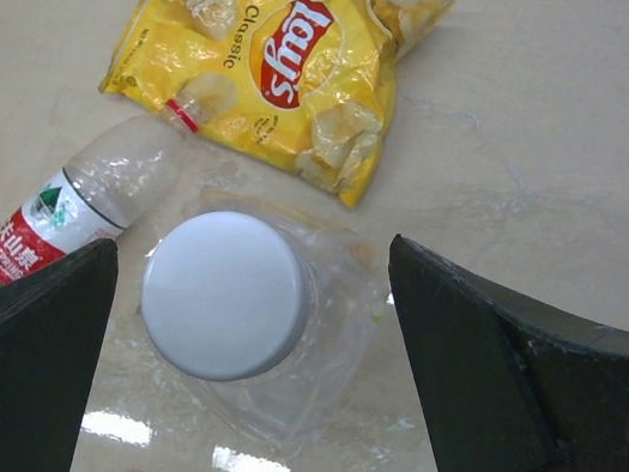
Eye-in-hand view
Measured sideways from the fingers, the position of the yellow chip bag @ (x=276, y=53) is 0.016 m to the right.
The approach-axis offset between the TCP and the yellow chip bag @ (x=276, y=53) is 0.218 m.
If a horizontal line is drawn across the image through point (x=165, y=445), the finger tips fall above it.
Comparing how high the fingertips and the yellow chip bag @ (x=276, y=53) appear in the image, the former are lower.
